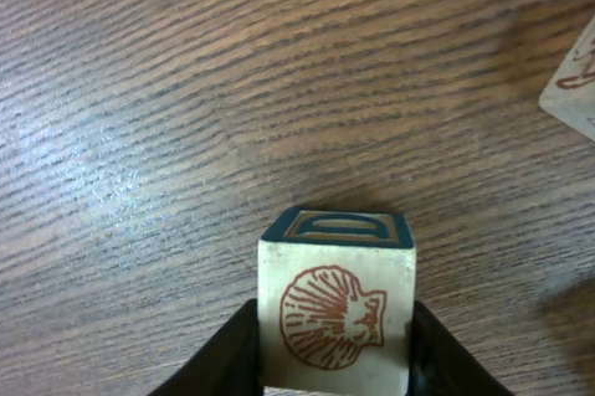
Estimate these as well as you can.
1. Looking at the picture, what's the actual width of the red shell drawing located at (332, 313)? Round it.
Roughly 2 centimeters.
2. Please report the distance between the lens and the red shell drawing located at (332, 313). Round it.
Roughly 8 centimeters.
